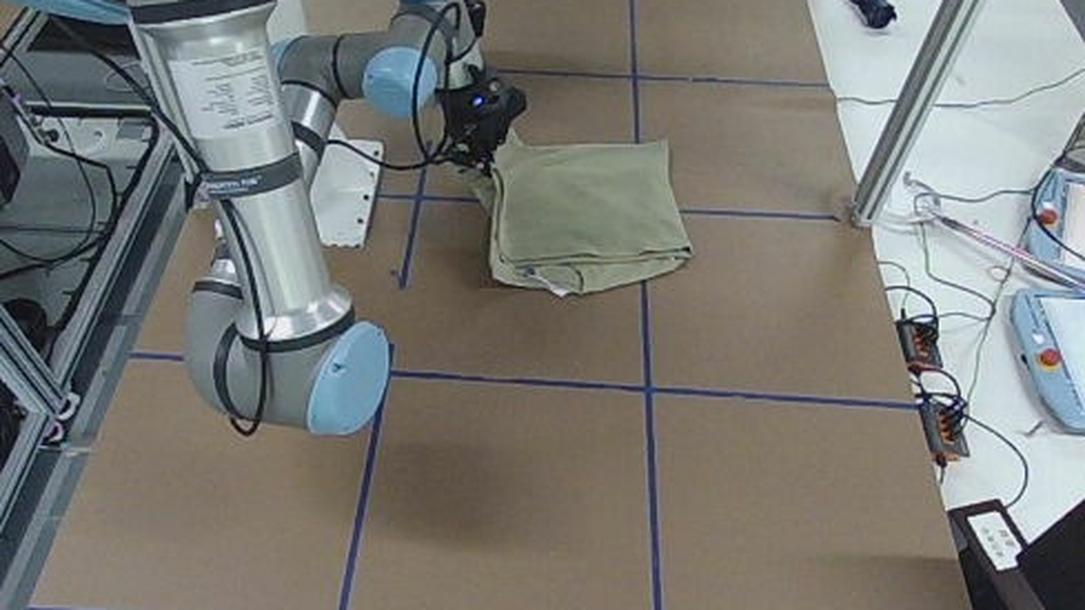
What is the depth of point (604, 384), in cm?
124.2
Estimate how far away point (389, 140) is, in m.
1.568
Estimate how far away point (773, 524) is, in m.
1.109
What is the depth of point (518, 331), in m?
1.303
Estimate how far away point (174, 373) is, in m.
1.253
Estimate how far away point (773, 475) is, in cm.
115.2
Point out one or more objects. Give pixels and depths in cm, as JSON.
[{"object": "dark blue folded umbrella", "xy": [875, 7], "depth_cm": 196.6}, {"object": "orange black electronics board", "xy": [919, 336], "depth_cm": 137.3}]
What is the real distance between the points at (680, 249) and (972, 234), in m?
0.627
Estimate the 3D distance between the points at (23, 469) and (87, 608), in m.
1.179
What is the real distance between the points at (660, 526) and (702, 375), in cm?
27.2
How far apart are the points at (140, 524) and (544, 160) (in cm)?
94.2
